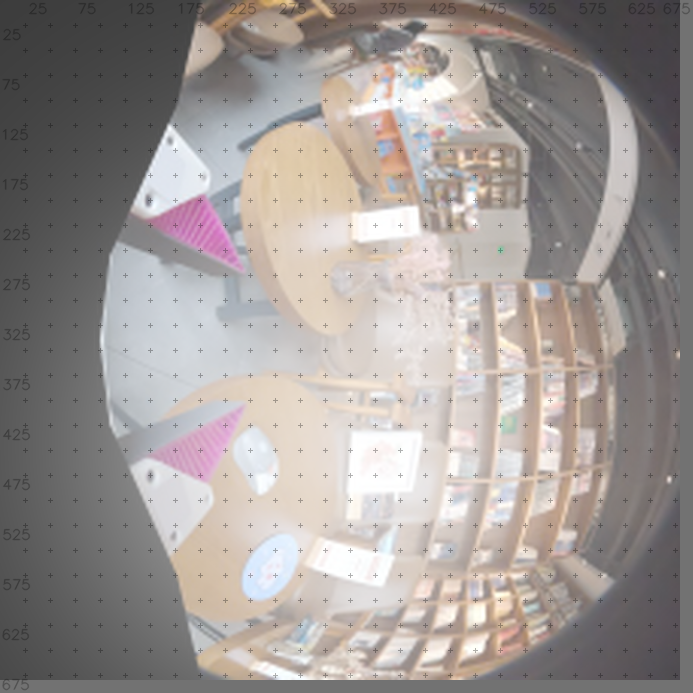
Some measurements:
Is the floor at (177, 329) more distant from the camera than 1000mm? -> No
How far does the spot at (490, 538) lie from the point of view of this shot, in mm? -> Depth: 1498mm.
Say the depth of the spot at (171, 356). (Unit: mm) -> About 720mm from the camera.
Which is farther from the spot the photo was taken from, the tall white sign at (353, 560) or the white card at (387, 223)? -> The white card is more distant.
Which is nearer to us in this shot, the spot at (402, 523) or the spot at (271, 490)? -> The spot at (271, 490) is closest.
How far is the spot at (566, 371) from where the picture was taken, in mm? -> I'd estimate 1594mm.
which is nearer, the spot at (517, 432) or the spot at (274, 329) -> The spot at (274, 329), it seems.
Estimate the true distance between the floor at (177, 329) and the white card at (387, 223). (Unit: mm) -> About 736mm, straight-line.
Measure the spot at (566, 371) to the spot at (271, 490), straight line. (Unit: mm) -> Roughly 2325mm in a straight line.
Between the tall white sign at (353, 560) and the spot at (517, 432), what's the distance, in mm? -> roughly 1977mm
